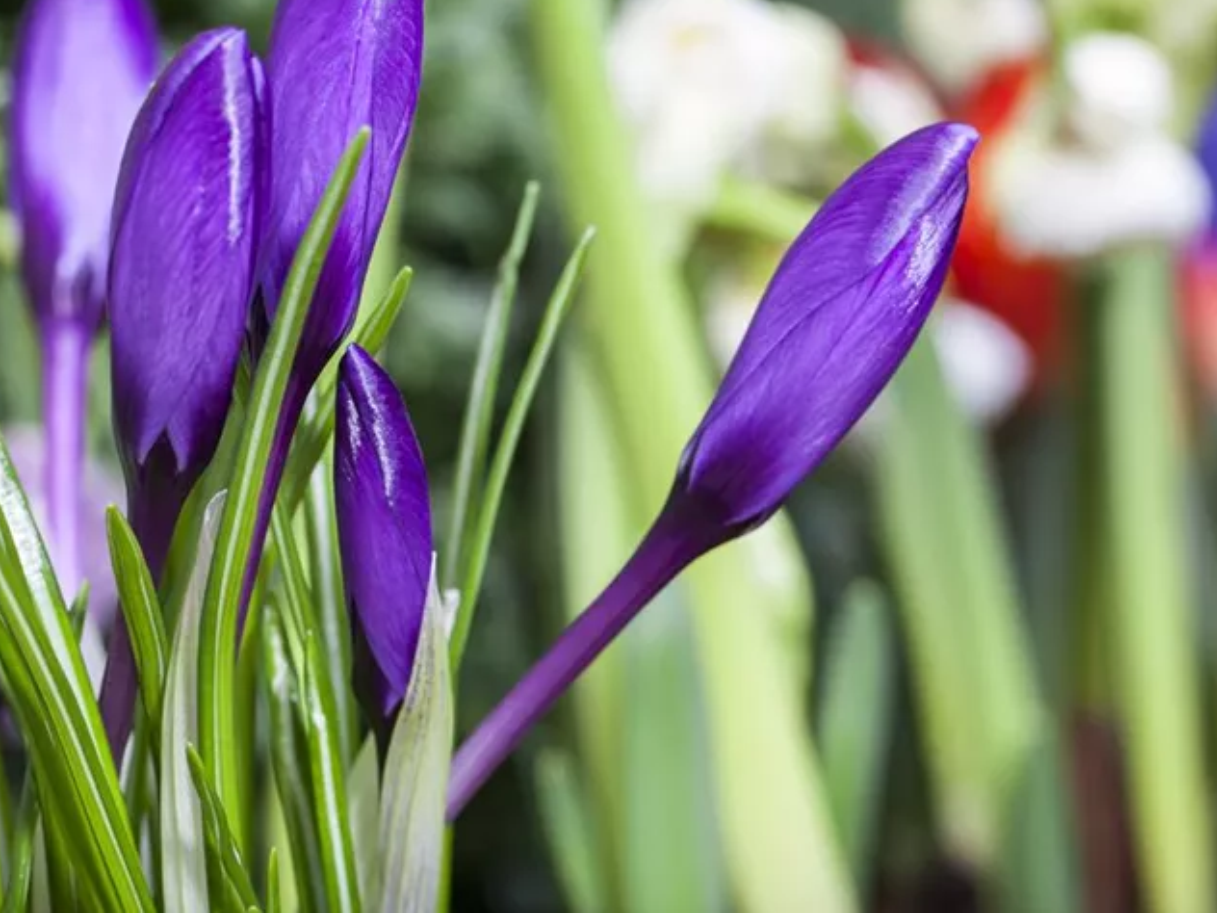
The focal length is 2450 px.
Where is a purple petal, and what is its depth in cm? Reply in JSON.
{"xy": [181, 257], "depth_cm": 19.3}
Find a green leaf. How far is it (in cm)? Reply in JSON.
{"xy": [251, 494], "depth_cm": 19.3}
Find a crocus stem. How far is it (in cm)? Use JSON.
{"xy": [563, 661], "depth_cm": 20.7}
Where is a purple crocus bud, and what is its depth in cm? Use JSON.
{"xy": [326, 114], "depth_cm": 19.7}
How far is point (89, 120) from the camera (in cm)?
24.5
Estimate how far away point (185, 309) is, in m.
0.19
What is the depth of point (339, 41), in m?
0.20
